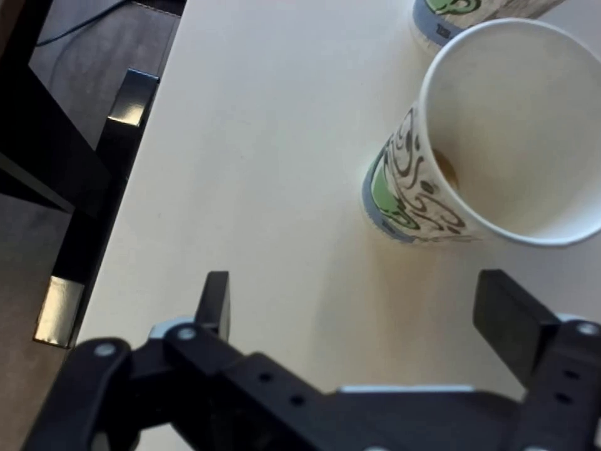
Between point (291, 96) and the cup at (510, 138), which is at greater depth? Point (291, 96).
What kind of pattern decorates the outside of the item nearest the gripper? Dark swirls and leafy shapes
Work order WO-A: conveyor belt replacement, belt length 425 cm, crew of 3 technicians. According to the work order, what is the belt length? The belt length is 425 cm.
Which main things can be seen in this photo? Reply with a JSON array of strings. ["paper cups", "white table", "black gripper", "dark floor"]
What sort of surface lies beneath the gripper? A plain white tabletop
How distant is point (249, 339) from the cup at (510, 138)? 172 millimetres.
